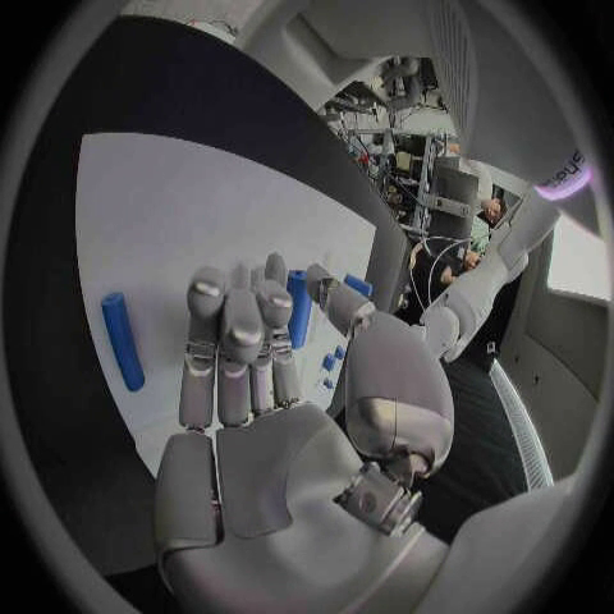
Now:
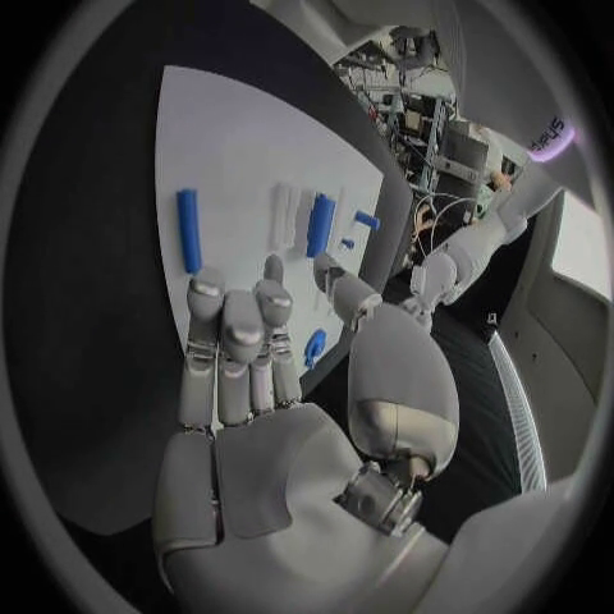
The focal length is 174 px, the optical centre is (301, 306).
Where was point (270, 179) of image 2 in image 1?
[226, 262]
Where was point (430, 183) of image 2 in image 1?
[423, 222]
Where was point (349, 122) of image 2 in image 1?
[334, 172]
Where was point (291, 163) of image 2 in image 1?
[254, 235]
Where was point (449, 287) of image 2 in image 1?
[451, 344]
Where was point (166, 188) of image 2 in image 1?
[93, 291]
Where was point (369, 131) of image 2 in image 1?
[358, 180]
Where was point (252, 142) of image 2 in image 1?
[196, 217]
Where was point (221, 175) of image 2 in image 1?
[157, 268]
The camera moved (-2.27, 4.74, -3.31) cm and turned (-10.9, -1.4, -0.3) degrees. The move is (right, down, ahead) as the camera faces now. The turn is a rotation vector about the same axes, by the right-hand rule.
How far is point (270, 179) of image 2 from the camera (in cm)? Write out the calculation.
Match in image 1: (226, 262)
Lens distortion: too large to triangulate
Depth ≈ 14.5 cm
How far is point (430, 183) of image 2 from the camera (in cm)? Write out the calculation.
Match in image 1: (423, 222)
Lens distortion: too large to triangulate
Depth ≈ 95.5 cm
